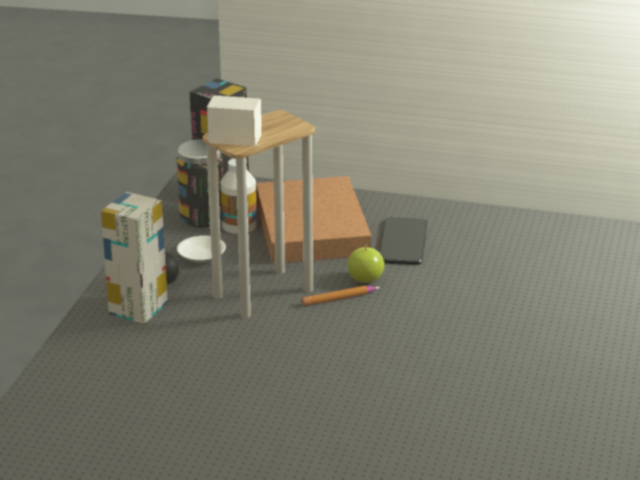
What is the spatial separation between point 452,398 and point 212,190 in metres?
0.498

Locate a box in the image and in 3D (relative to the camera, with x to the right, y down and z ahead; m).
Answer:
(330, 218), at (0.018, -0.037, 2.776)

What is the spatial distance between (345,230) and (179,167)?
308mm

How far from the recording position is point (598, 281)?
2664 mm

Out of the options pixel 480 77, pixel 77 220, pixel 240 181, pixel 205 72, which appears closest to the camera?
pixel 240 181

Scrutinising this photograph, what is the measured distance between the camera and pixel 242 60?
3.233 meters

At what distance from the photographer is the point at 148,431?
2.304 m

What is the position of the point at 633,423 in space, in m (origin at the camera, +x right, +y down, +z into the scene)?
(0.445, 0.260, 2.315)

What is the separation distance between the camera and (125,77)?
5113 mm

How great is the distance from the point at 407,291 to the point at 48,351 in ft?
1.911

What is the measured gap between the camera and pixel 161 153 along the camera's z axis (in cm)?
463.3

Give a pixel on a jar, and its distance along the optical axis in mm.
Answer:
[195, 183], 2787 mm

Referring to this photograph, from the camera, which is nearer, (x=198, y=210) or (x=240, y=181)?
(x=240, y=181)

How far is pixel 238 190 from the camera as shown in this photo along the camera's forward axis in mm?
2463

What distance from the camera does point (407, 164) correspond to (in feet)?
10.653

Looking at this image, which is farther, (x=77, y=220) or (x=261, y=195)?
(x=77, y=220)

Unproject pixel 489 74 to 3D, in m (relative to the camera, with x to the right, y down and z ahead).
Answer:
(0.323, -0.316, 3.110)

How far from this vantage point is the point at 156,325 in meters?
2.552

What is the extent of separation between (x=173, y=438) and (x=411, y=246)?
2.119 ft
